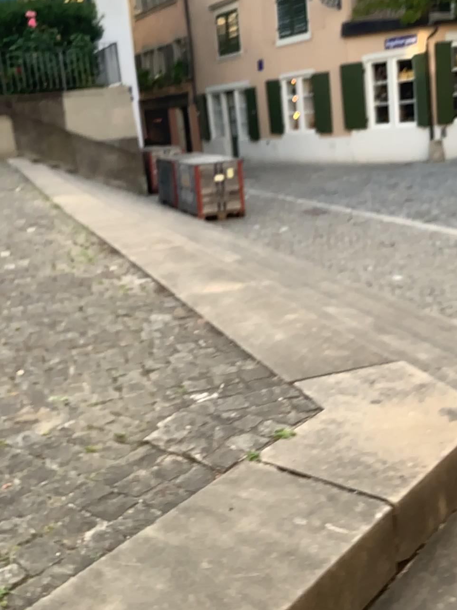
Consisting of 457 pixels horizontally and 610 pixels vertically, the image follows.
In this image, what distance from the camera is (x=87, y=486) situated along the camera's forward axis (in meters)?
1.63

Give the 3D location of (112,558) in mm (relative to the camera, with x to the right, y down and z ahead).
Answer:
(-205, 442, 1382)

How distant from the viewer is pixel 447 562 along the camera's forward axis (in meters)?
1.54

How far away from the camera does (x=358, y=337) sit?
2.35 metres

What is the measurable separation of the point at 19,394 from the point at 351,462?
39.0 inches

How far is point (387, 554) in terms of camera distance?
4.82 feet

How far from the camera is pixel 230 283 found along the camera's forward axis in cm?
305

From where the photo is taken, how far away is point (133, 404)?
79.1 inches

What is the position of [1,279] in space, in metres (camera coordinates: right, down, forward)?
(-1.03, -0.11, 3.44)

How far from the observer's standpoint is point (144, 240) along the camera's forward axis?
401 cm

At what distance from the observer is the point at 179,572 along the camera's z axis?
1.32 meters

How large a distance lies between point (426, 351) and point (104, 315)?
114 centimetres

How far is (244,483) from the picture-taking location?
1570 millimetres

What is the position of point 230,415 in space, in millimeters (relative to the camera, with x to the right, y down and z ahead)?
(3, 265, 1886)

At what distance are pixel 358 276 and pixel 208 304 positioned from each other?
1.99 m
